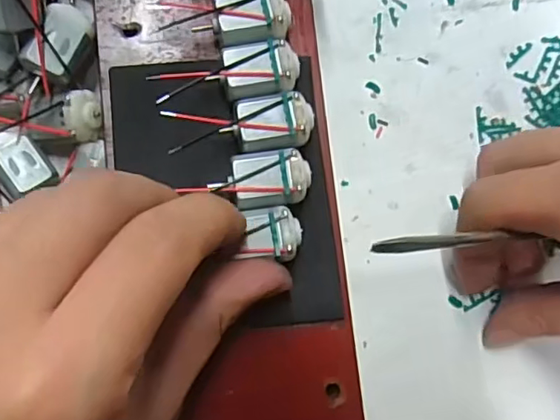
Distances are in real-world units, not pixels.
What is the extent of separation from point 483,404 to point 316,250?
0.097m

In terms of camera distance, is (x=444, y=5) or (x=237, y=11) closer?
(x=237, y=11)

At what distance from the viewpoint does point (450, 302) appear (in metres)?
0.244

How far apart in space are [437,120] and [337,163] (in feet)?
0.158

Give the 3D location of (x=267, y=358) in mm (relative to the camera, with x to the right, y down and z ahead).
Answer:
(-5, 53, 205)

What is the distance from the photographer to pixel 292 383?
205mm

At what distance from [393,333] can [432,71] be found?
11.4 cm

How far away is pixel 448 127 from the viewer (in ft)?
0.826

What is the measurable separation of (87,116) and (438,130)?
0.480 ft

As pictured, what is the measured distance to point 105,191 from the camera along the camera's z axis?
0.145 metres

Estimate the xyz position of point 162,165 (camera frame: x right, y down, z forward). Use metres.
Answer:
(-0.043, -0.016, 0.205)

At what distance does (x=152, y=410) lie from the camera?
6.38 inches

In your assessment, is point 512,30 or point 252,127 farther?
point 512,30

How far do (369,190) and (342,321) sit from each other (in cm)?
6.2

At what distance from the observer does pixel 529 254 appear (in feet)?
0.742

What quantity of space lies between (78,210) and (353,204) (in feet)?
0.432

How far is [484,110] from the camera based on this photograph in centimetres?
25.5

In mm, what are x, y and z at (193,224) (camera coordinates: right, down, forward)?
(-23, 4, 149)

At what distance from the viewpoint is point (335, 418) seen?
20.5 centimetres

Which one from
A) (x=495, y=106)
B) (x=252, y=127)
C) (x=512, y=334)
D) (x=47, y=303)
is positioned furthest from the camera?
(x=495, y=106)

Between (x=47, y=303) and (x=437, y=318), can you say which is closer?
(x=47, y=303)

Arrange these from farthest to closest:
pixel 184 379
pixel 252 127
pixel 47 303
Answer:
pixel 252 127
pixel 184 379
pixel 47 303

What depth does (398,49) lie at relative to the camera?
25.3 centimetres
